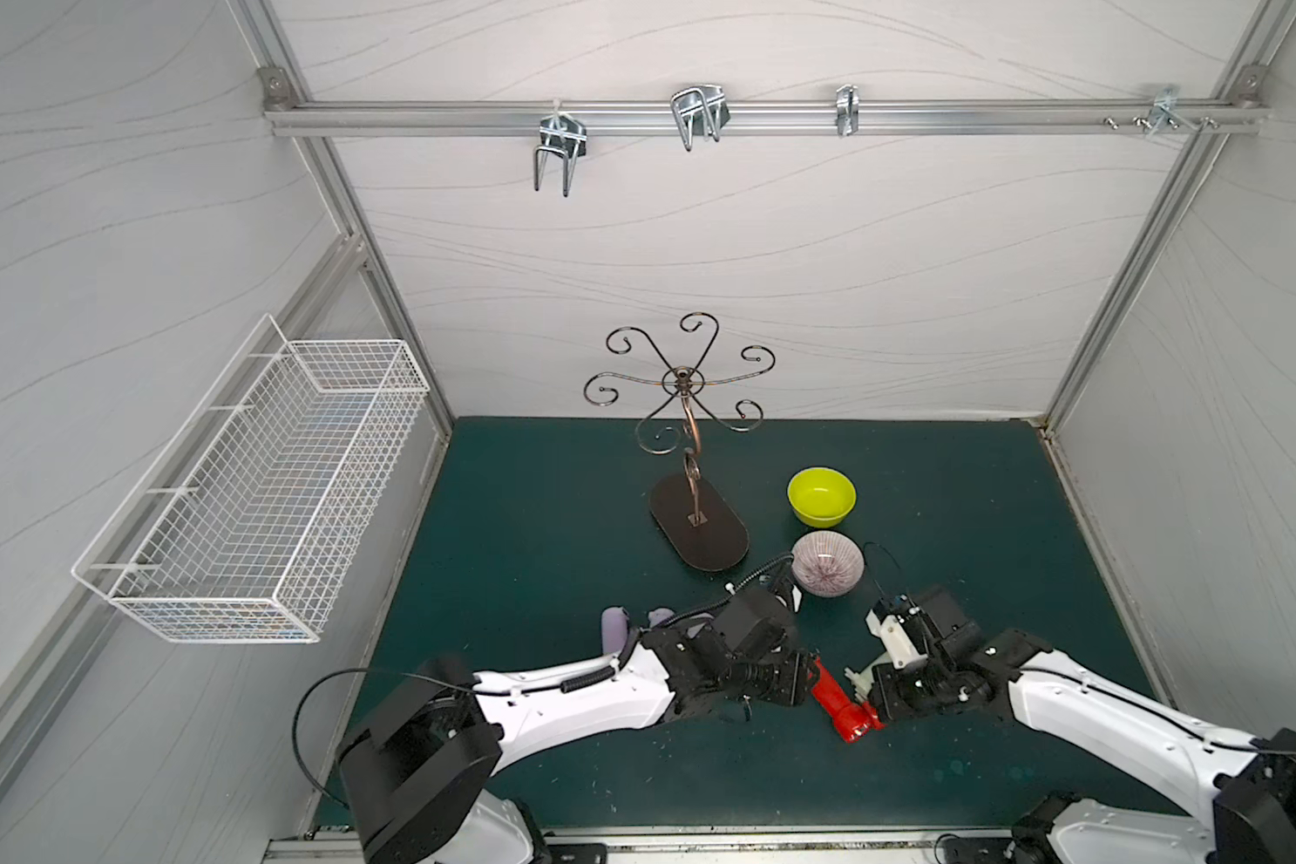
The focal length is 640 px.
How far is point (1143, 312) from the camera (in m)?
1.016
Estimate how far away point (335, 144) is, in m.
0.865
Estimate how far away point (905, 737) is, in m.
0.855
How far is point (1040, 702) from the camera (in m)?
0.568
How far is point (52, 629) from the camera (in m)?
0.526
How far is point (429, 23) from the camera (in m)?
0.775
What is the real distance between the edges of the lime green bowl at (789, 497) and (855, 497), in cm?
11.4
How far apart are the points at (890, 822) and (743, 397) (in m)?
0.566
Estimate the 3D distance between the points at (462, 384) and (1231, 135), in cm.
123.4
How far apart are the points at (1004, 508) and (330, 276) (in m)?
1.107
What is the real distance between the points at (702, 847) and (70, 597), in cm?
68.0
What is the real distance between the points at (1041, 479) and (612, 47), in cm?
96.9
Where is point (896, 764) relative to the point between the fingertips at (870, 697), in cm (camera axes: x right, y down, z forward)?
3.3, 8.6, -0.8
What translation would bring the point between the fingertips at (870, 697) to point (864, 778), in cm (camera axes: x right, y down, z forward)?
-1.4, 9.4, -3.0
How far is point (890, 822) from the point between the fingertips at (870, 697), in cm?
14.9
